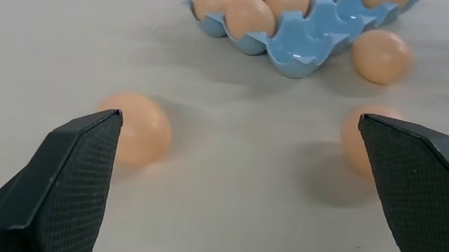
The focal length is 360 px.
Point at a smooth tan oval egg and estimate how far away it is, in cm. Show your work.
Pixel: (248, 14)
Edges: (225, 18), (273, 14)
Size in pixels = sqrt((273 - 225)^2 + (18 - 14)^2) = 48 px
Actual size ≈ 3.8 cm
Depth = focal length * actual size / size in pixels = 360 * 3.8 / 48 = 28.5 cm
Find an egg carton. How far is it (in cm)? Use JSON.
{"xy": [303, 41], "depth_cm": 28.1}
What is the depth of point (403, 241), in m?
0.080
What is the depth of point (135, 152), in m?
0.190
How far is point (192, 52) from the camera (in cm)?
31.3
